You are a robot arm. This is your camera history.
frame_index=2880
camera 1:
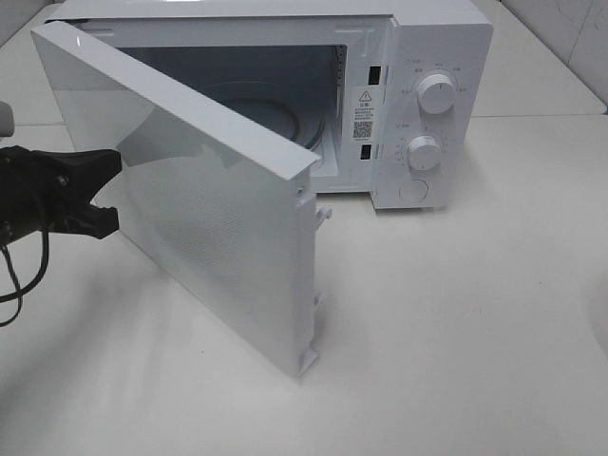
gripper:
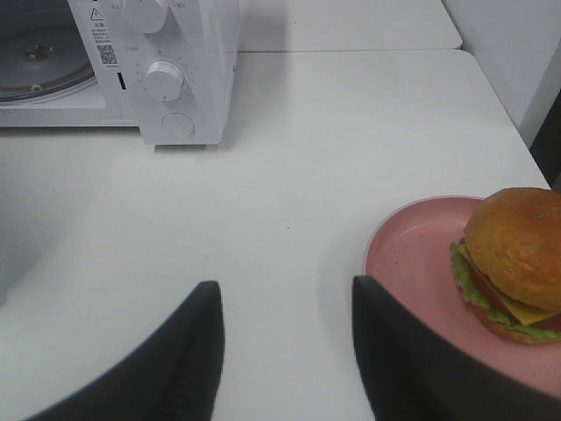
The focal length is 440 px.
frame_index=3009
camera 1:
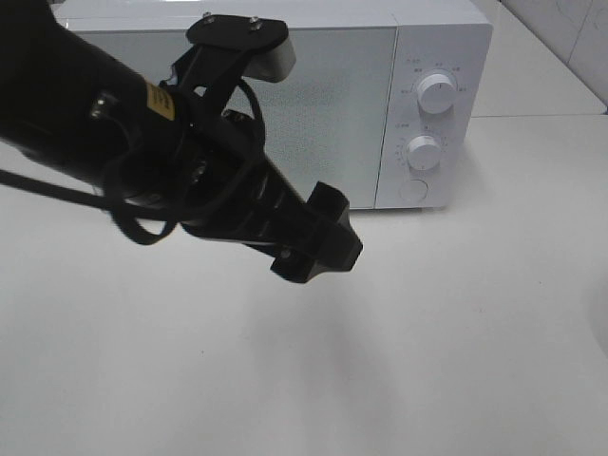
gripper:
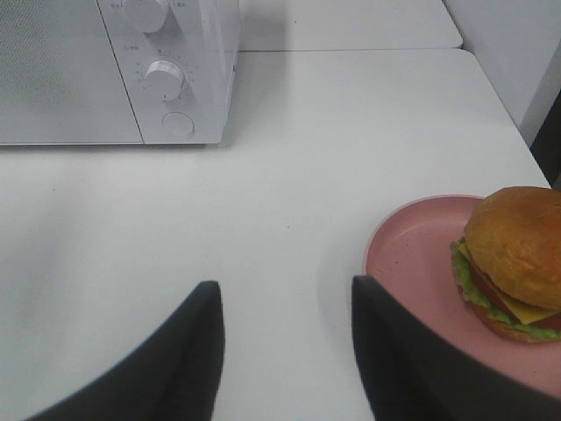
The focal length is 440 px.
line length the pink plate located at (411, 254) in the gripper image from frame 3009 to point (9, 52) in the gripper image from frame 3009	43cm
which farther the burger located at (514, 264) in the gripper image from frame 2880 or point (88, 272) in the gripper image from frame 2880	point (88, 272) in the gripper image from frame 2880
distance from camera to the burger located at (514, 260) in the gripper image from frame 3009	32cm
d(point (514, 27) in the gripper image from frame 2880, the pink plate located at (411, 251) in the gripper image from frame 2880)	35cm
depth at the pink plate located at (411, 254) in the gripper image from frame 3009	41cm
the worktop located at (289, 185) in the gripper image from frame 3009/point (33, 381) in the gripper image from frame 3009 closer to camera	point (33, 381) in the gripper image from frame 3009
